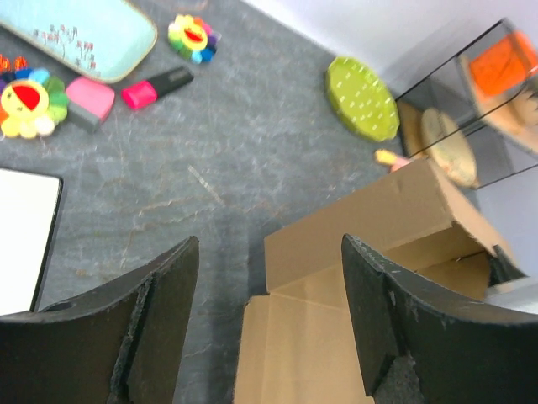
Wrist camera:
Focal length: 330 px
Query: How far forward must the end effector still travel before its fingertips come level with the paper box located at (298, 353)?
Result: 1.2 inches.
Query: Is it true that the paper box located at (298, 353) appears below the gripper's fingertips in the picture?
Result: Yes.
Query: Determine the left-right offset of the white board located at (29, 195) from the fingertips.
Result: Left: 8.4 inches.
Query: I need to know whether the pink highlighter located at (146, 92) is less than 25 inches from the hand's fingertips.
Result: Yes.
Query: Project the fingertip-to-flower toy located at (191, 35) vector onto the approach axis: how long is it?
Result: 15.6 inches.
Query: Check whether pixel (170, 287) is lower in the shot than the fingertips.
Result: Yes.
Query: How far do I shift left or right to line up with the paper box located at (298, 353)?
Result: Right: 1.2 inches.
